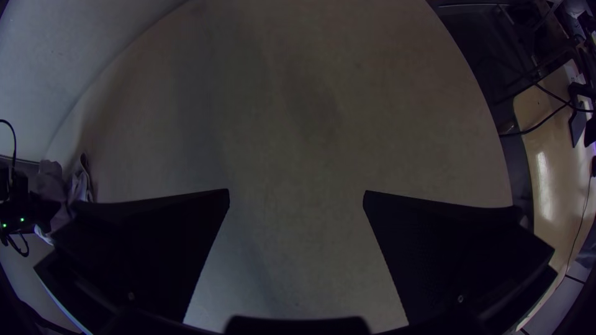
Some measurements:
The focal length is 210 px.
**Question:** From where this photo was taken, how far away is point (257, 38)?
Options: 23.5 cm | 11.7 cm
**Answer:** 23.5 cm

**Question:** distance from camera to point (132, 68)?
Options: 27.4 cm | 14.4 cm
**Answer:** 27.4 cm

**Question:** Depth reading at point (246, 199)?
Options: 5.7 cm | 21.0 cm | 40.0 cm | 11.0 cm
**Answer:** 21.0 cm

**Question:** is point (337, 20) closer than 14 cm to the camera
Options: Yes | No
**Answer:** No

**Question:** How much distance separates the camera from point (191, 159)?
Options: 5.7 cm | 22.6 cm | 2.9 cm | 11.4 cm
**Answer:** 22.6 cm

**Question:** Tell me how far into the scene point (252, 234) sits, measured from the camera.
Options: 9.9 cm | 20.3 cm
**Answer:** 20.3 cm

